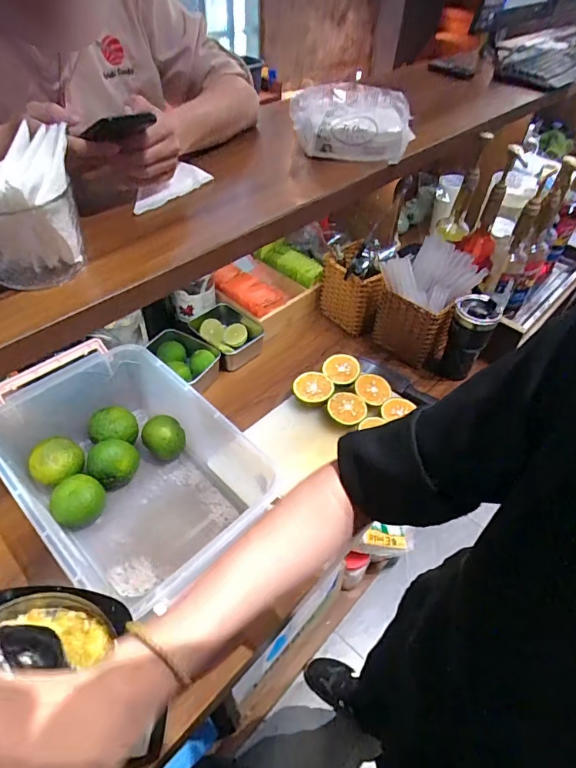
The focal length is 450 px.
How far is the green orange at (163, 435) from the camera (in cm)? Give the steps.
Edges: (163, 414), (163, 462)
Actual span ~ 7.8 cm
Apparent span = 462 - 414 = 48 px
Distance from the camera = focal length * actual span / apparent span = 450 * 7.8 / 48 = 73.1 cm
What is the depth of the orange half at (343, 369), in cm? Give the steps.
Edges: (321, 369), (360, 369)
Actual span ~ 7.4 cm
Apparent span = 360 - 321 = 39 px
Distance from the camera = focal length * actual span / apparent span = 450 * 7.4 / 39 = 85.4 cm
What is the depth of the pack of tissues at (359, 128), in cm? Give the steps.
Edges: (290, 117), (410, 125)
Actual span ~ 20.2 cm
Apparent span = sqrt((410 - 290)**2 + (125 - 117)**2) = 120 px
Distance from the camera = focal length * actual span / apparent span = 450 * 20.2 / 120 = 75.8 cm
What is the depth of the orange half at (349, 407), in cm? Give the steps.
Edges: (326, 409), (367, 409)
Actual span ~ 7.2 cm
Apparent span = 367 - 326 = 41 px
Distance from the camera = focal length * actual span / apparent span = 450 * 7.2 / 41 = 79.0 cm
